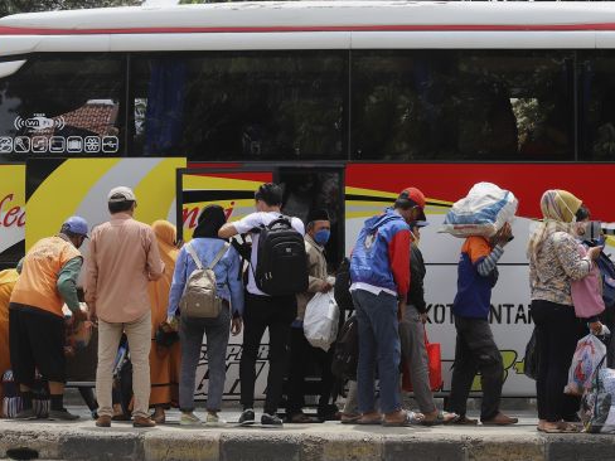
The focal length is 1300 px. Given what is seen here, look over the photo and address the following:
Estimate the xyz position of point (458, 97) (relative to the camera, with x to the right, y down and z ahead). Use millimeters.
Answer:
(1326, -1171, 11472)

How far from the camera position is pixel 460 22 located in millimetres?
11510

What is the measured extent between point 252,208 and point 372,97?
1.44 m

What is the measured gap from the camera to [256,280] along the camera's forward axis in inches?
398

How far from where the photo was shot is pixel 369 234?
10.2 metres

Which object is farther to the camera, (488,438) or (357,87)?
(357,87)

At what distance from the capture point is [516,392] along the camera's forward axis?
11.6m

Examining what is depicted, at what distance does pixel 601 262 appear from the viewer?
33.7ft

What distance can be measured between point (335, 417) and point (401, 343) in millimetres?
1034

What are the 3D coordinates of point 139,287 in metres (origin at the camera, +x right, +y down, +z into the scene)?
(-1.29, 0.44, 9.99)

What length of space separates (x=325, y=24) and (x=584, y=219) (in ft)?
9.80

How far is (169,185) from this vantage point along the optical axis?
38.0 feet

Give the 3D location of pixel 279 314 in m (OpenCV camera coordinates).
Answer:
(-0.22, 0.66, 10.20)

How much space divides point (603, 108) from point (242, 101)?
317cm

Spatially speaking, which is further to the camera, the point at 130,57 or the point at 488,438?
the point at 130,57

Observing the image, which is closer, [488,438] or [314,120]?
[488,438]

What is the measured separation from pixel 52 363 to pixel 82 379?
812 millimetres

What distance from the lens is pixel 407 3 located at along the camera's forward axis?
1177 cm

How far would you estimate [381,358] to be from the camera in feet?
32.9

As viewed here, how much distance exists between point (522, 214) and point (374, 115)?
1.56m

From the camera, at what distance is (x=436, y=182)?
448 inches
